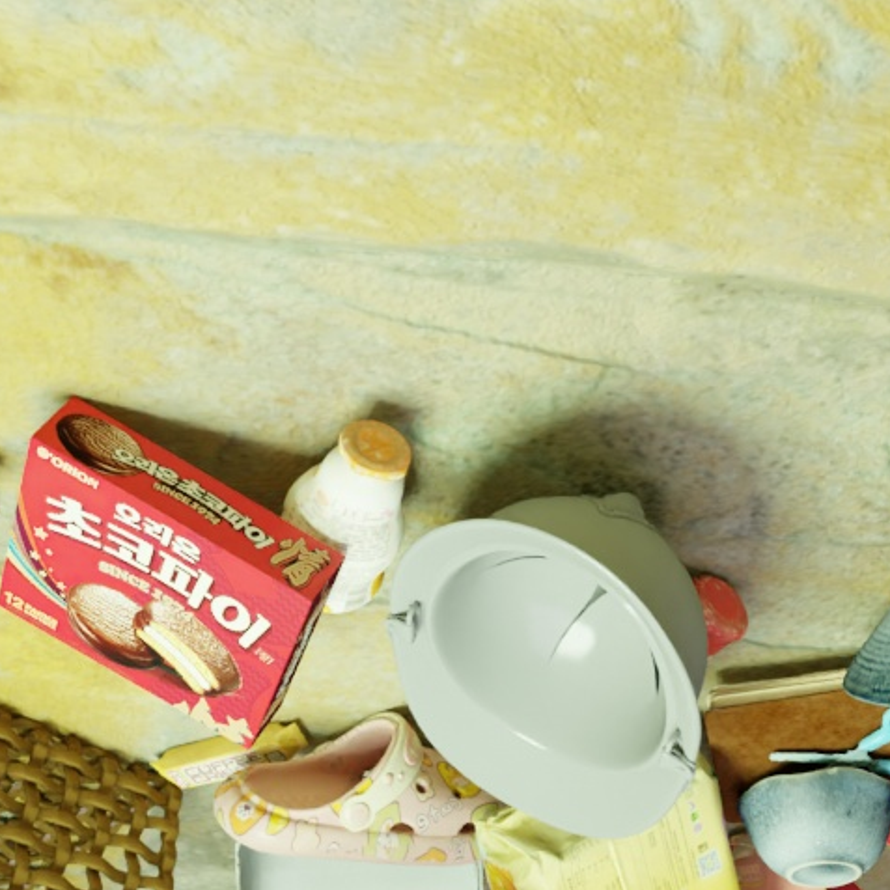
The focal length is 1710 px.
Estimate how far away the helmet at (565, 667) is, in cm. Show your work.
Edges: (580, 496), (582, 837)
True size across the view ≈ 18.4 cm
Size in the image = √((582 − 580)² + (837 − 496)²) = 341 px
Depth = focal length × true size / size in the image = 1710 × 18.4 / 341 = 92.3 cm
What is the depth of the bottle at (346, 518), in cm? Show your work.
Edges: (359, 419), (335, 614)
True size across the view ≈ 10.0 cm
Size in the image = √((359 − 335)² + (614 − 419)²) = 196 px
Depth = focal length × true size / size in the image = 1710 × 10.0 / 196 = 87.2 cm
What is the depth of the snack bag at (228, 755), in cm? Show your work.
Edges: (155, 771), (307, 734)
True size across the view ≈ 9.7 cm
Size in the image = √((307 − 155)² + (771 − 734)²) = 156 px
Depth = focal length × true size / size in the image = 1710 × 9.7 / 156 = 106.3 cm
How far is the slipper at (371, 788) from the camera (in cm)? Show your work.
Edges: (223, 783), (492, 801)
True size across the view ≈ 16.5 cm
Size in the image = √((492 − 223)² + (801 − 783)²) = 270 px
Depth = focal length × true size / size in the image = 1710 × 16.5 / 270 = 104.5 cm
